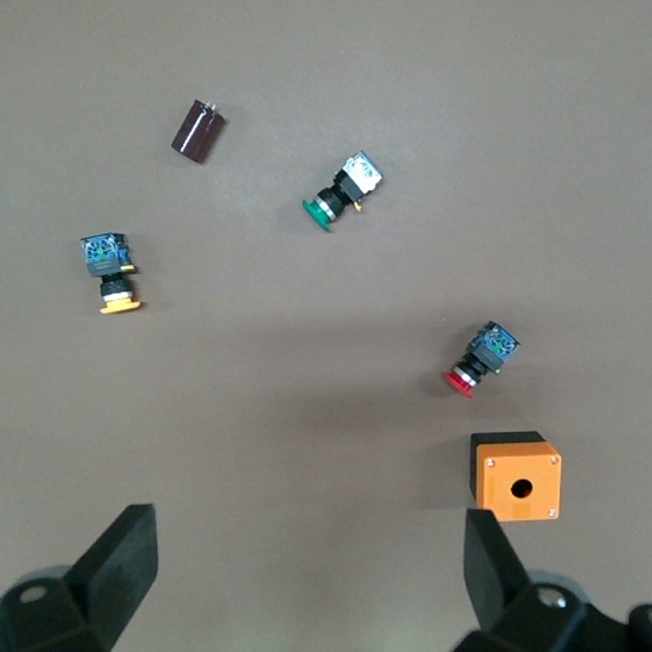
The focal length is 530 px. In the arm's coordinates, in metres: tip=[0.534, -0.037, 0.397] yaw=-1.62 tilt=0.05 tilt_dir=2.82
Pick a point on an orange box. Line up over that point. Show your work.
Orange box: at (514, 465)
Going straight down, the gripper lands at: (340, 324)
Error right in the image ≈ 0.172 m
Error up in the image ≈ -0.135 m
Image right, in the arm's axes = (cos(yaw), sin(yaw)) = (cos(-1.62), sin(-1.62)) = (-0.049, -0.999)
Image up, in the arm's axes = (-sin(yaw), cos(yaw)) = (0.999, -0.049)
Move = error right × image right + error up × image up = 0.172 × (-0.049, -0.999) + (-0.135) × (0.999, -0.049) = (-0.143, -0.165) m
Goal = tip + move = (0.534, -0.037) + (-0.143, -0.165) = (0.391, -0.202) m
Distance to move = √((-0.143)² + (-0.165)²) = 0.218 m
Already lined up (within 0.02 m)? 0.218 ≥ 0.02, so no
